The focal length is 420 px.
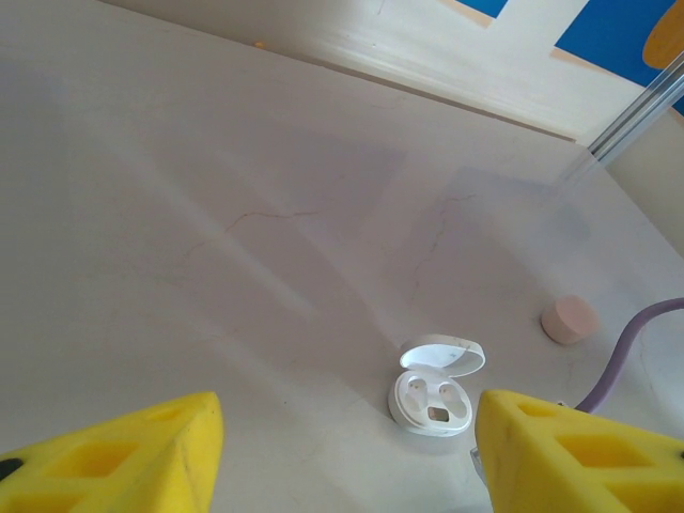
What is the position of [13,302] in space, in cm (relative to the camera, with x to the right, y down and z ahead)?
(-18.0, 2.6, 22.7)

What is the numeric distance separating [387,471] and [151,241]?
21.5cm

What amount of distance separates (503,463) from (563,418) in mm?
14

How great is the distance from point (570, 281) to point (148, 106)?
18.72 inches

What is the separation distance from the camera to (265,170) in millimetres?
383

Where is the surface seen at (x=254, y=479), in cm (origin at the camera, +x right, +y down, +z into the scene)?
(-4.6, 11.8, 22.1)

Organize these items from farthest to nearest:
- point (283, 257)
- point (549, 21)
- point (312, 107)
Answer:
point (549, 21)
point (312, 107)
point (283, 257)

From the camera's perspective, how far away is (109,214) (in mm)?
286

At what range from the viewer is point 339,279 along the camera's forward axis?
1.099ft

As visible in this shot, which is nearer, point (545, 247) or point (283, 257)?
point (283, 257)

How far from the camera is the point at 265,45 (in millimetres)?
551

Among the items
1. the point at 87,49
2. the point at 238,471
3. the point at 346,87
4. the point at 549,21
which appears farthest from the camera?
the point at 549,21

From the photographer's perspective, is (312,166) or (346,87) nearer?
(312,166)

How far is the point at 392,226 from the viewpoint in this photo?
0.408m

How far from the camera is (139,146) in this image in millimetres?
337

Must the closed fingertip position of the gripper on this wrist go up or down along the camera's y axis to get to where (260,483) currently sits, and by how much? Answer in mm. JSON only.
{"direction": "down", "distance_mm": 85}

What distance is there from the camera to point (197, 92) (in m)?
0.415

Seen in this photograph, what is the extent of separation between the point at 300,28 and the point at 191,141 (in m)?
0.277

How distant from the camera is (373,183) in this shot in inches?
17.28

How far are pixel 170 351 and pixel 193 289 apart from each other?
0.047m

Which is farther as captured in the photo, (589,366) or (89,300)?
(589,366)

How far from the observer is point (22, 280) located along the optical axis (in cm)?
23.6

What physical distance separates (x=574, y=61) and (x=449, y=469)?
68.9 centimetres

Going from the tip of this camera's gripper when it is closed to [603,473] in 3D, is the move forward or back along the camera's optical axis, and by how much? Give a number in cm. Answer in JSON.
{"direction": "back", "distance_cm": 3.5}

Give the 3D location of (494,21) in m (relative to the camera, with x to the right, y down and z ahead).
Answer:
(0.218, -0.336, 0.599)

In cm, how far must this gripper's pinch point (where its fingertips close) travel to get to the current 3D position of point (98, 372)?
18.6

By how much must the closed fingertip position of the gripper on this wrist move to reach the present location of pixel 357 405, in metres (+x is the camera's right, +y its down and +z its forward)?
(0.008, 0.062, 0.179)
